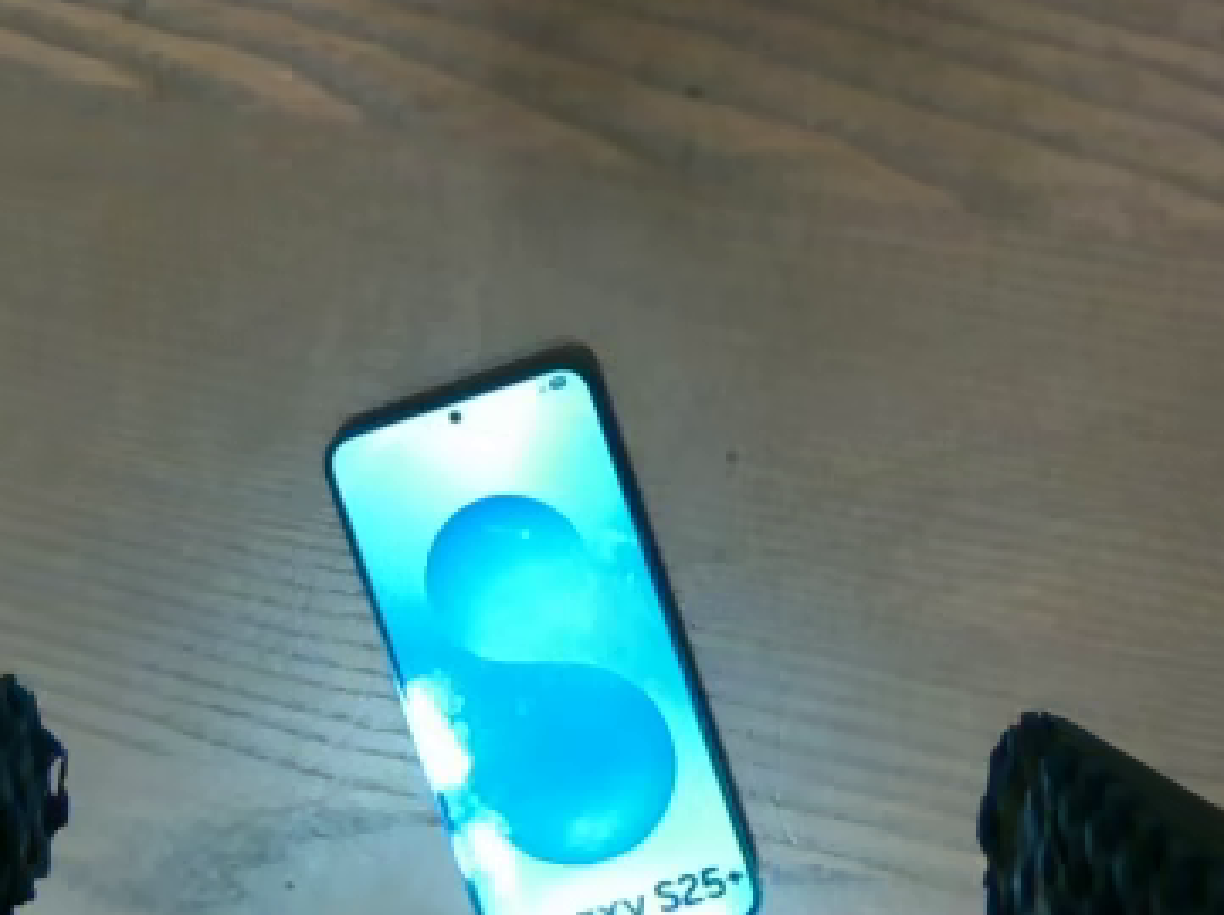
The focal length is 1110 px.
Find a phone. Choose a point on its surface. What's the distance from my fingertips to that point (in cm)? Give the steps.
Where the fingertips would meet: at (506, 780), depth ≈ 9.5 cm
Phone: at (496, 526), depth ≈ 29.0 cm
Forward = object depth − fingertip depth = 29.0 − 9.5 = 19.5 cm
Right of the fingertips ≈ -0.5 cm
Down from the fingertips ≈ 0.2 cm
Total distance = √(forward² + right² + down²) = √(19.5² + (-0.5)² + 0.2²) = 19.5 cm
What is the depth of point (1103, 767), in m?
0.08
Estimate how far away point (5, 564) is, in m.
0.30
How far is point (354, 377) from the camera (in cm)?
29.9
